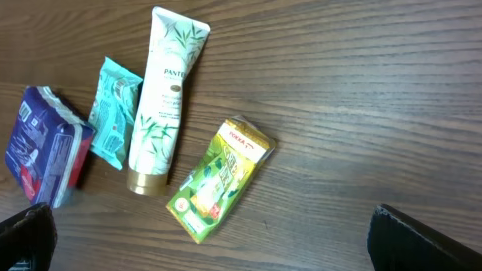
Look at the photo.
(1) Distance of the packet at x=214, y=185 from the lens? Tell me briefly.
Solution: I'd estimate 33.9 cm.
(2) How much do the fingers need to go left or right to get in line with the packet at x=214, y=185? Tell me briefly.
Solution: About 0.3 cm to the right.
